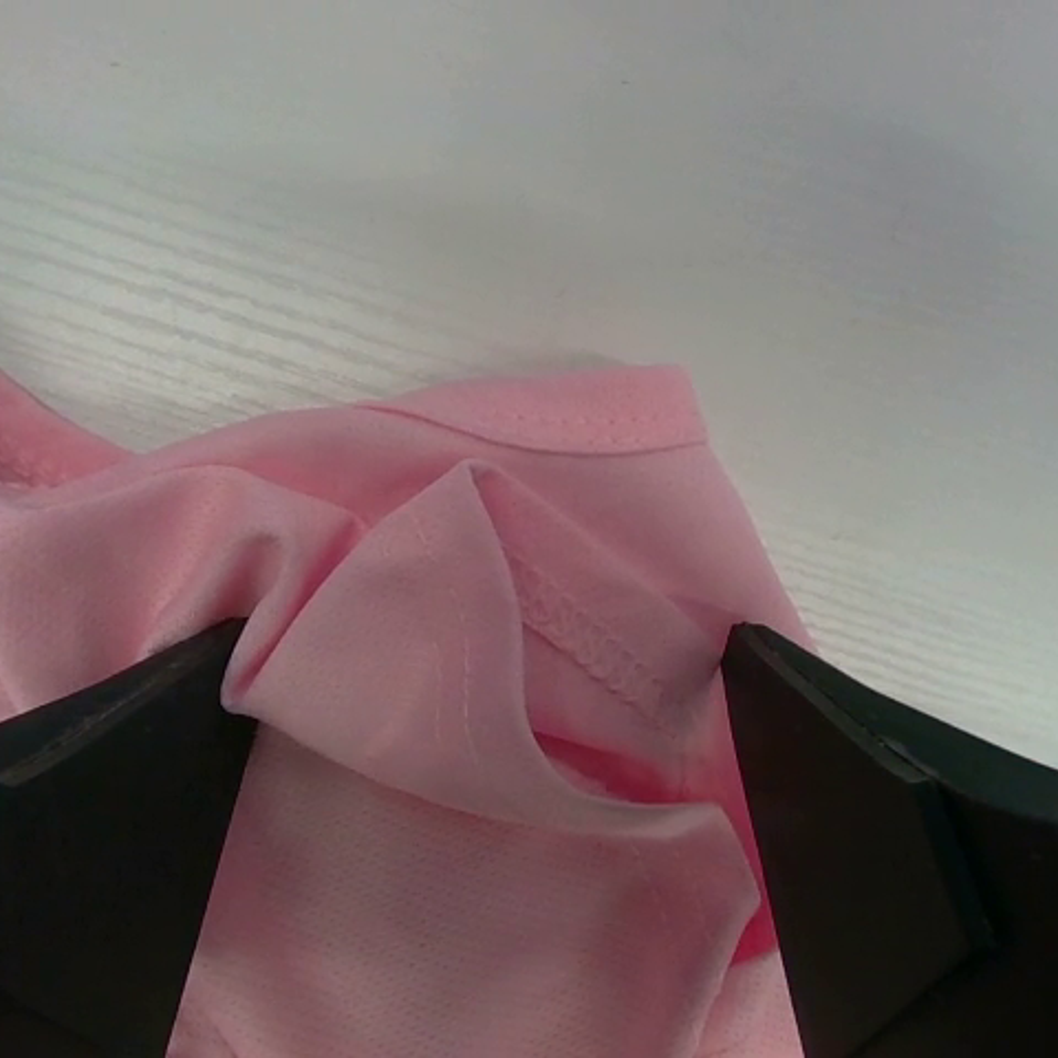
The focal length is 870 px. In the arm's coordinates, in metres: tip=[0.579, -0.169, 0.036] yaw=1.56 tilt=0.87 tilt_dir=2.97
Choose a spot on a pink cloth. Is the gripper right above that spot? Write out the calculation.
Pink cloth: at (492, 583)
Spot straight below the gripper: (492, 640)
Error right in the image ≈ -0.003 m
Error up in the image ≈ 0.012 m
Image right, in the arm's axes = (cos(yaw), sin(yaw)) = (cos(1.56), sin(1.56)) = (0.011, 1.000)
Image up, in the arm's axes = (-sin(yaw), cos(yaw)) = (-1.000, 0.011)
Move = error right * image right + error up * image up = -0.003 * (0.011, 1.000) + 0.012 * (-1.000, 0.011) = (-0.012, -0.003) m
New position = tip + move = (0.579, -0.169) + (-0.012, -0.003) = (0.567, -0.172) m
Distance to move = sqrt((-0.012)^2 + (-0.003)^2) = 0.012 m
Lined up (within 0.02 m)? 0.012 < 0.02, so yes
